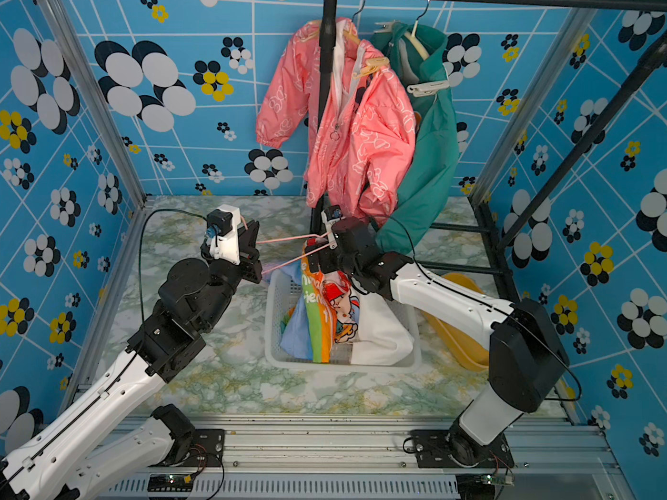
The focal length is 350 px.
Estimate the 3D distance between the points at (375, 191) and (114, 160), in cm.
84.3
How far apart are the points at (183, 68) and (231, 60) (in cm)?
13.1
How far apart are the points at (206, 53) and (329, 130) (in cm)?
39.7
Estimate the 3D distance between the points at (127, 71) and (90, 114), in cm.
16.6
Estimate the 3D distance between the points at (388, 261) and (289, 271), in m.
0.32
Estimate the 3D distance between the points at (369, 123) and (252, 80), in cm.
42.3
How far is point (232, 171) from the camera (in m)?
1.20
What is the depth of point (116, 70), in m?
0.92
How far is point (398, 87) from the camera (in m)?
0.61
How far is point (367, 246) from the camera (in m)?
0.67
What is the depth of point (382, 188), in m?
0.66
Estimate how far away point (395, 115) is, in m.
0.64
